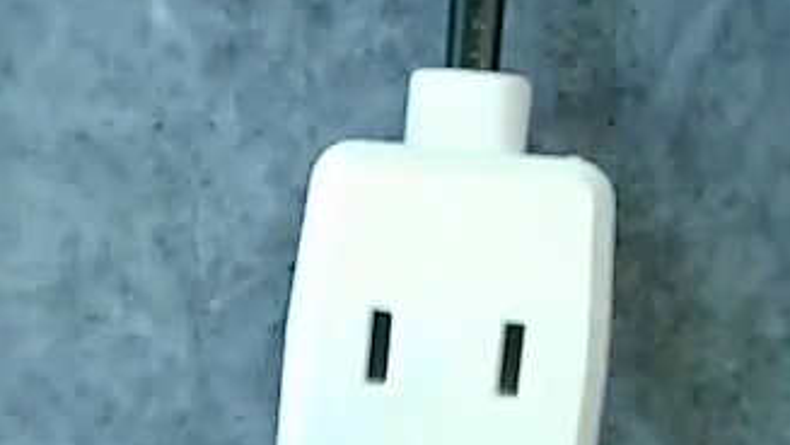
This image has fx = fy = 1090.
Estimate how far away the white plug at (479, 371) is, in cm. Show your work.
Actual size: about 3.2 cm
Endpoints: (285, 348), (602, 386)
Size in pixels = sqrt((602 - 285)^2 + (386 - 348)^2) = 319 px
Depth = focal length * actual size / size in pixels = 1090 * 3.2 / 319 = 10.9 cm
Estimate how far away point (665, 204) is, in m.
0.125
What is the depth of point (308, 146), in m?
0.130
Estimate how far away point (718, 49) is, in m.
0.117
